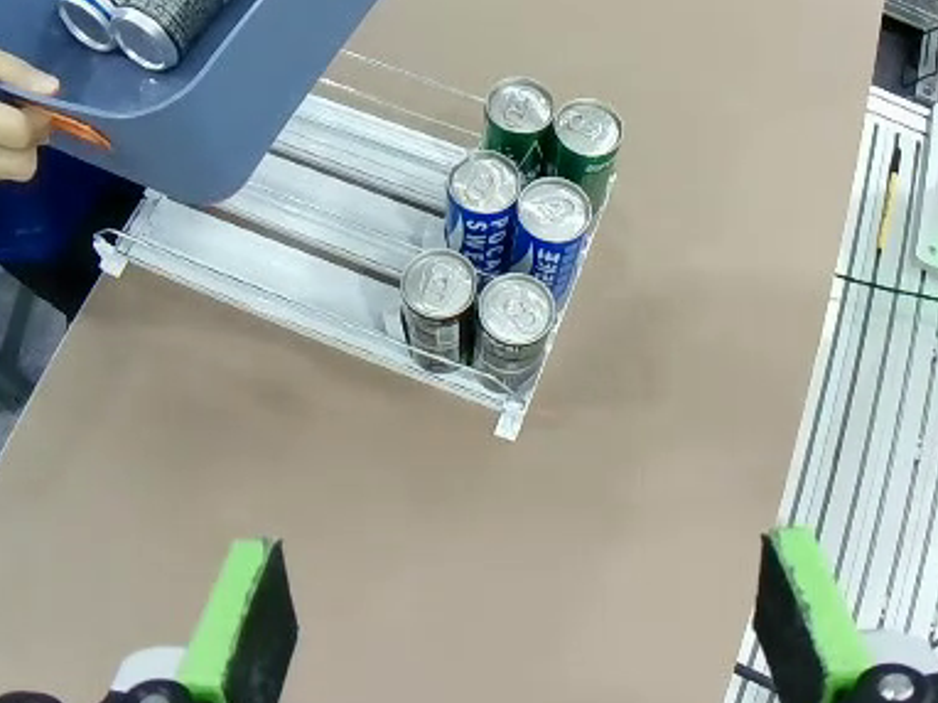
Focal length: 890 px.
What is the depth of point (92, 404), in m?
0.650
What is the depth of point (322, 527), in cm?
63.2
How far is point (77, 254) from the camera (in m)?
0.832
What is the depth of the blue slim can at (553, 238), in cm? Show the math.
Actual size ~ 4.8 cm
Opposite edges: (516, 230), (583, 246)
Size in pixels = sqrt((583 - 516)**2 + (246 - 230)**2) = 69 px
Depth = focal length * actual size / size in pixels = 890 * 4.8 / 69 = 61.9 cm
